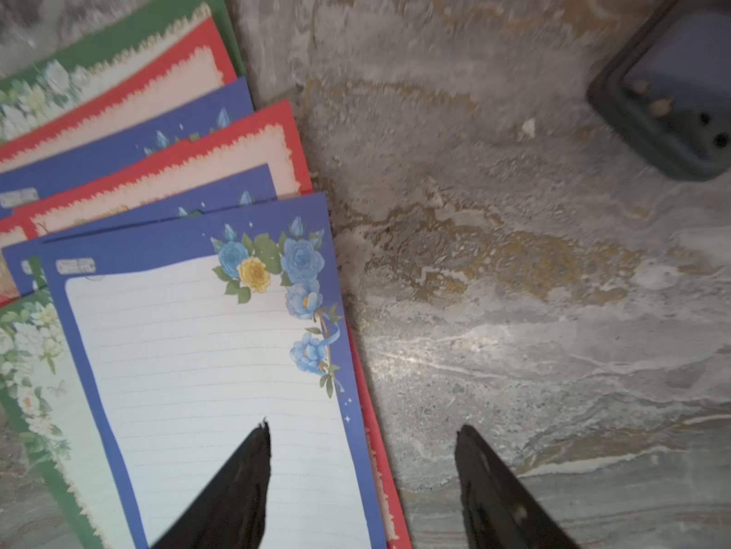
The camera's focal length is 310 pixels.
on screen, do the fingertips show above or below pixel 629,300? below
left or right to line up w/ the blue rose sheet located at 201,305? left
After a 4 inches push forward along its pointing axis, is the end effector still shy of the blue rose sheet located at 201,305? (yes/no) no
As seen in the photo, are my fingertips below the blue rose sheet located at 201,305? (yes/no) yes
